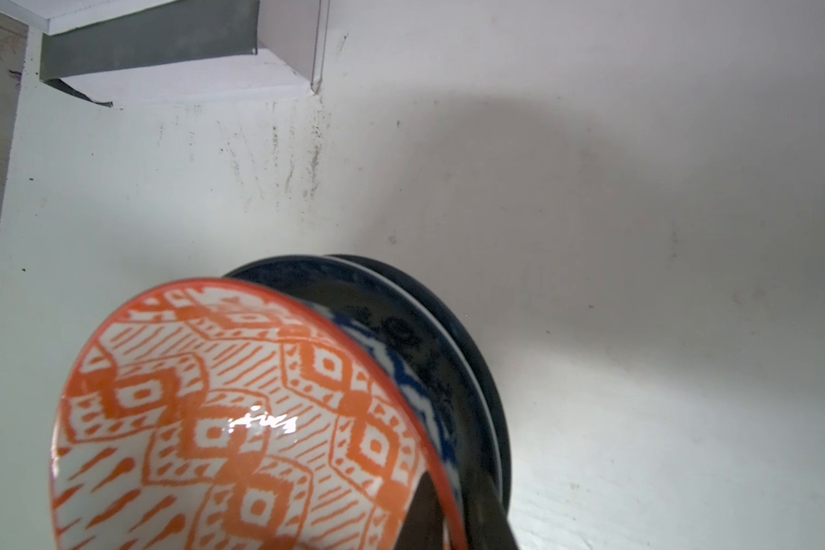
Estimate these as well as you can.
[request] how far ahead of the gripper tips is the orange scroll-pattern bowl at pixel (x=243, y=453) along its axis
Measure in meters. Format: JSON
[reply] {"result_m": 0.031}
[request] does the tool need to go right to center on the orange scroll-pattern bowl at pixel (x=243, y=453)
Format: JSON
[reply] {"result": false}
